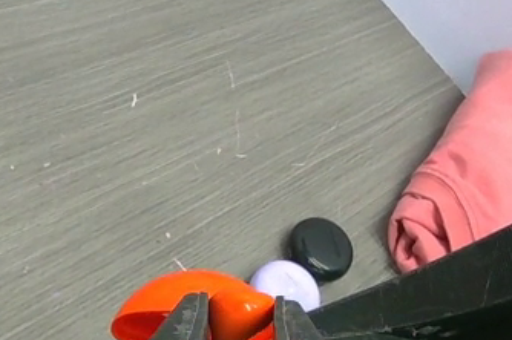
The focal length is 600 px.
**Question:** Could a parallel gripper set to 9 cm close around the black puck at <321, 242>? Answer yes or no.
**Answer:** Yes.

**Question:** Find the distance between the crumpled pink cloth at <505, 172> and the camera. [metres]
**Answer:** About 0.48 m.

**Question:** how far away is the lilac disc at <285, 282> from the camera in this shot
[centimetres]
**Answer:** About 39 cm.

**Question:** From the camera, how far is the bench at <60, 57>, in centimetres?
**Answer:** About 44 cm.

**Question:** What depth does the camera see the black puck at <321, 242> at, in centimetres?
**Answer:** About 42 cm.

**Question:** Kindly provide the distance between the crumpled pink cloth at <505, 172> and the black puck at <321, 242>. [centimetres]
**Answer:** About 18 cm.

